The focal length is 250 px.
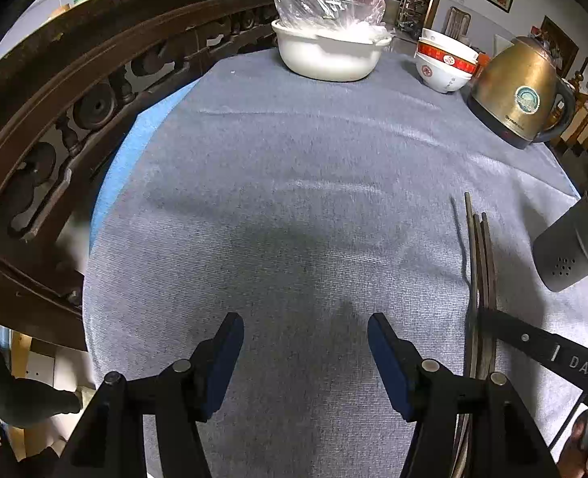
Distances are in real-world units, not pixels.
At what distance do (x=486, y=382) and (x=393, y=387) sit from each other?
3.6 cm

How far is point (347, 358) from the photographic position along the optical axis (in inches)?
5.54

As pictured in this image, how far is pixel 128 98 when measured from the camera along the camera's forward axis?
24.6cm

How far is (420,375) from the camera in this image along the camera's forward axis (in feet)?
0.223

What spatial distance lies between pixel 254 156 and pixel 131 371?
0.678 ft

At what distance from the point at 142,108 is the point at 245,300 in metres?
0.314

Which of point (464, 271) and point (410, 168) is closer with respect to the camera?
point (464, 271)

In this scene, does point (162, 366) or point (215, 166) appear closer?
point (162, 366)

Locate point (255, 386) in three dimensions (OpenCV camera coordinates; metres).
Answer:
(-0.024, 0.089, 0.131)

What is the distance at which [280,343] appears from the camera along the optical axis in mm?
145

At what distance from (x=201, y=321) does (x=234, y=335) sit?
5.6cm

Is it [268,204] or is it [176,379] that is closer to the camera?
[176,379]

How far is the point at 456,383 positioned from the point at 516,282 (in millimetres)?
197

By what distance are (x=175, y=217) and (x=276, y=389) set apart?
149mm

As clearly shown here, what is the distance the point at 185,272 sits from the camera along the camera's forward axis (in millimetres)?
164

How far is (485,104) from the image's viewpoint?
0.296 m

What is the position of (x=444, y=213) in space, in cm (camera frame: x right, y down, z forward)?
(14.0, -2.6, 20.2)

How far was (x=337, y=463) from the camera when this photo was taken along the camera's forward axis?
10.5 cm

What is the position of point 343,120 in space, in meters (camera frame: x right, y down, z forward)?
(0.057, -0.138, 0.262)

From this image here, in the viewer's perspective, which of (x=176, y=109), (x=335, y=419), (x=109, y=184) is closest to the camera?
(x=335, y=419)

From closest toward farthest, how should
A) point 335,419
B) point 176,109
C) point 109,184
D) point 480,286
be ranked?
point 335,419, point 480,286, point 109,184, point 176,109

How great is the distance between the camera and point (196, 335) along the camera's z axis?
144 mm

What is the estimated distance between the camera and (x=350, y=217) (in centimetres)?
19.2
